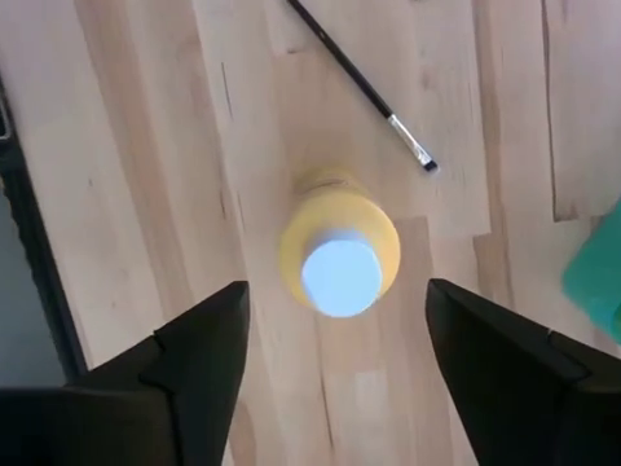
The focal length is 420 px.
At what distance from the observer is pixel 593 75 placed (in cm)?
27.1

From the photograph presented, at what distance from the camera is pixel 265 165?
0.946 ft

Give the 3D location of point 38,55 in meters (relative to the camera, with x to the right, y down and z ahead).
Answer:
(-0.182, -0.119, 0.275)

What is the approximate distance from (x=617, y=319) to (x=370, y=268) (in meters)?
0.217

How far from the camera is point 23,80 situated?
0.279m

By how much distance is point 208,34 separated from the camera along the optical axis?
0.271 m

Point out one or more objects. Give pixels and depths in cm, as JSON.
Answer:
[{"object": "brush", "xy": [362, 83], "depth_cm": 27.2}, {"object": "yellow bottle", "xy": [340, 264], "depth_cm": 13.5}]

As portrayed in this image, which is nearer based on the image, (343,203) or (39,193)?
(343,203)

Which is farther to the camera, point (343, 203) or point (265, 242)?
point (265, 242)

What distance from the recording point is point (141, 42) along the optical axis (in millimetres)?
273

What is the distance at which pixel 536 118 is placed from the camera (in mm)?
278

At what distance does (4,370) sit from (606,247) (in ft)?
1.468

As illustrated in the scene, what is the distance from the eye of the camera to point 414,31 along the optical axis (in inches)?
10.55

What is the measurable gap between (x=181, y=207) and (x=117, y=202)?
0.152 ft

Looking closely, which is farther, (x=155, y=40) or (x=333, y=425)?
(x=333, y=425)

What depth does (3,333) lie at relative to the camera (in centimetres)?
31.8

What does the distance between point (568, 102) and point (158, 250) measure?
0.984 ft

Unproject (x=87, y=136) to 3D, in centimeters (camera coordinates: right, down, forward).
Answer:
(-15.4, -6.7, 28.6)
